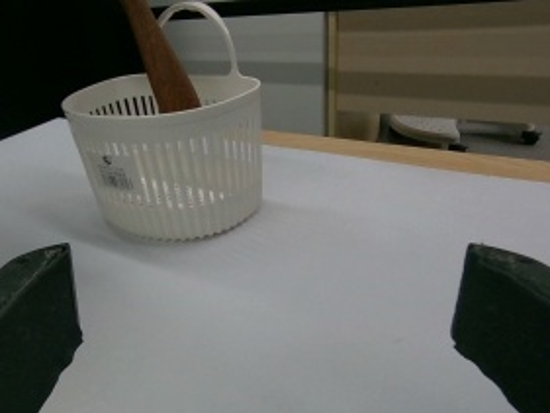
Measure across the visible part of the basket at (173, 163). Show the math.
True size: about 13.8 cm
Edge pixels: (83, 159), (258, 96)
Size in the image = sqrt((258 - 83)^2 + (159 - 96)^2) = 186 px
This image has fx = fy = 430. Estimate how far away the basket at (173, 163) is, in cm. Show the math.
Depth = focal length * true size / size in the image = 430 * 13.8 / 186 = 31.9 cm
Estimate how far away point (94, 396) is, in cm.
21.5
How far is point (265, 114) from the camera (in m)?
1.647
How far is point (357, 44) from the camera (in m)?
1.353
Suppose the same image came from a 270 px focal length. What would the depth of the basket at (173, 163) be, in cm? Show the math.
Depth = focal length * true size / size in the image = 270 * 13.8 / 186 = 20.0 cm
